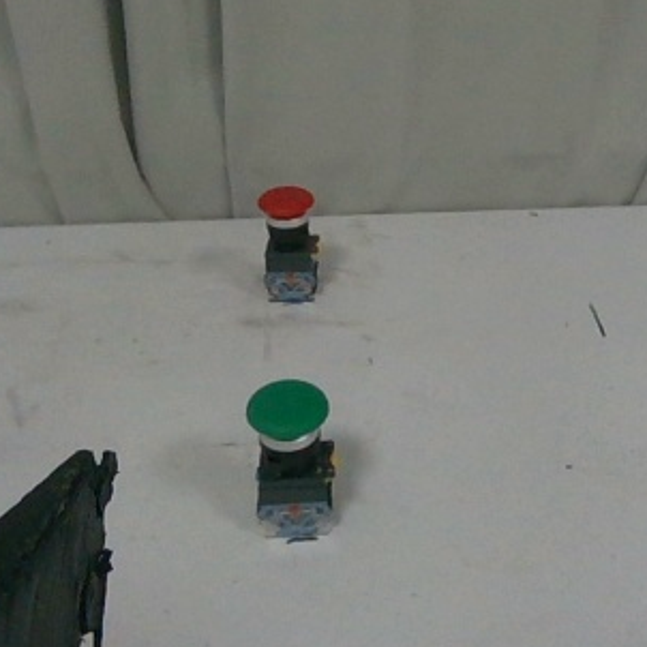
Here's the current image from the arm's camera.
* **gripper opening for the green button at (x=290, y=408):** 4 centimeters
* **the green button at (x=290, y=408) camera depth:** 39 centimeters
